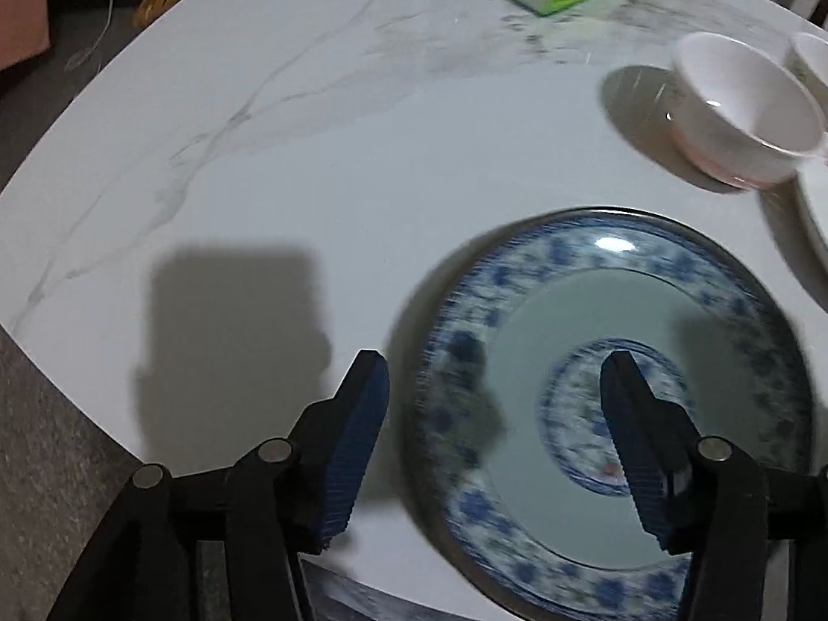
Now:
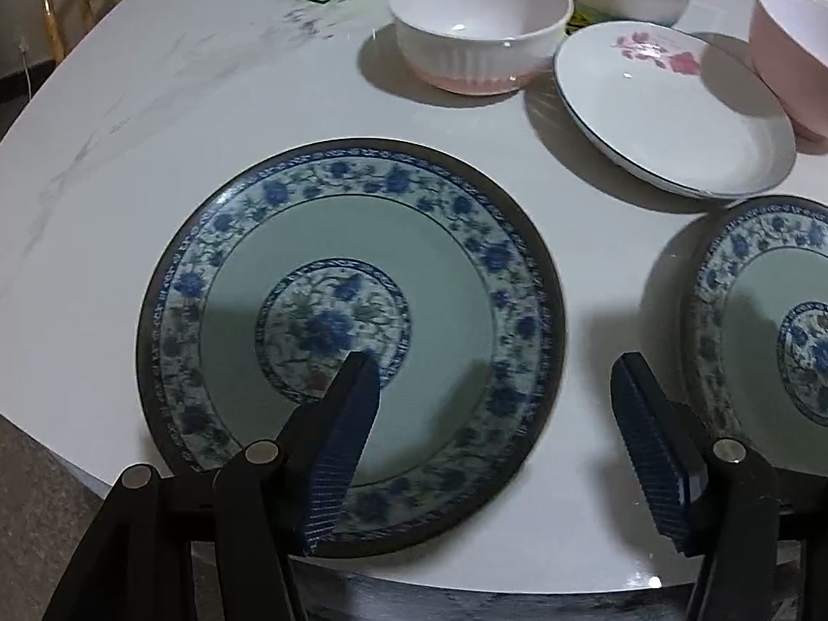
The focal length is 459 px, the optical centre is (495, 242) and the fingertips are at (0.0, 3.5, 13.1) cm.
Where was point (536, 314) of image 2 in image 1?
[793, 419]
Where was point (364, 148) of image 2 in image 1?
[654, 226]
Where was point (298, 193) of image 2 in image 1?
[584, 259]
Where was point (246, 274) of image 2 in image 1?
[528, 342]
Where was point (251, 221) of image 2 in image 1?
[533, 280]
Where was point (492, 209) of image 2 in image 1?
[764, 316]
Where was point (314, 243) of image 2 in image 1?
[600, 318]
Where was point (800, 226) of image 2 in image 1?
out of view
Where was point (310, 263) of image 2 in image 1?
[598, 340]
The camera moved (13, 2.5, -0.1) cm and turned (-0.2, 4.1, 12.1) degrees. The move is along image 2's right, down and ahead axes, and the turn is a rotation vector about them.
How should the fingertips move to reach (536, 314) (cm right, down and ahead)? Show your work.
Same point in image 1: (793, 419)
Lens distortion: too large to triangulate
Depth ~ 19.1 cm
Right of the camera = (x - centre x) * depth / focal length = (536 - 495) * 19.1 / 459 = 1.7 cm
Down from the camera = (y - centre y) * depth / focal length = (314 - 242) * 19.1 / 459 = 3.0 cm
From the fingertips = (right, down, depth) - fingertips = (1.7, 3.0, 19.1) - (0.0, 3.5, 13.1) = (1.7, -0.5, 6.0) cm
Between the fingers? no
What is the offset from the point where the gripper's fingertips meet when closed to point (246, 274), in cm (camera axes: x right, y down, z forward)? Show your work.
Same point in image 1: (528, 342)
Lens distortion: too large to triangulate
Depth ~ 20.1 cm
Right of the camera ~ -12.2 cm
Down from the camera ~ 1.5 cm
From the fingertips = (right, down, depth) - fingertips = (-12.2, 1.5, 20.1) - (0.0, 3.5, 13.1) = (-12.2, -2.0, 7.0) cm
Between the fingers? no
